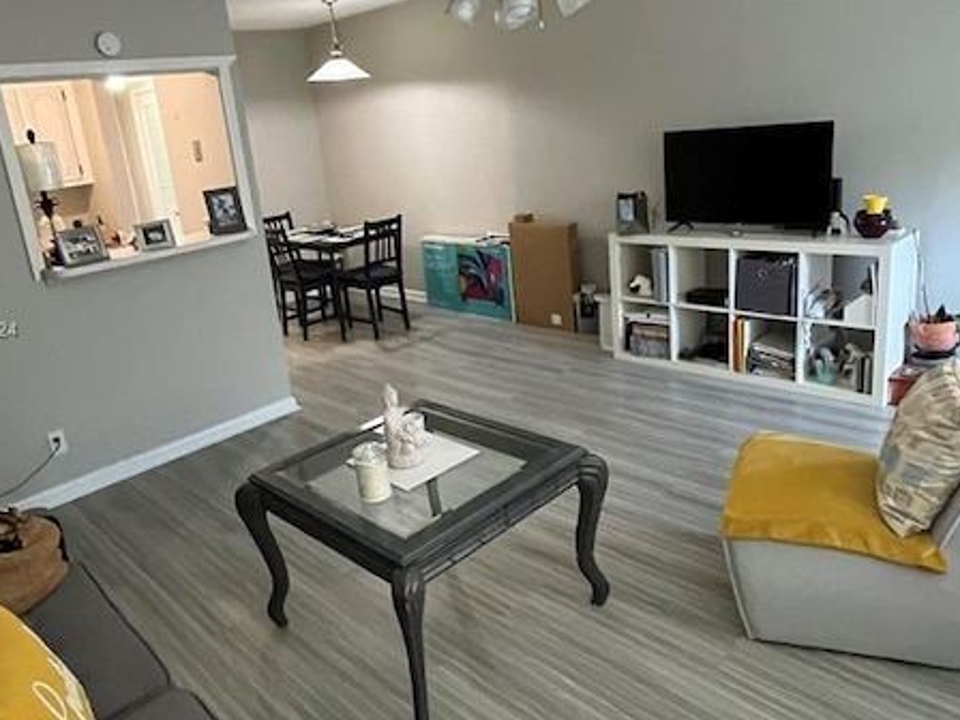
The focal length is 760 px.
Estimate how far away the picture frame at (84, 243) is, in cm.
355.1
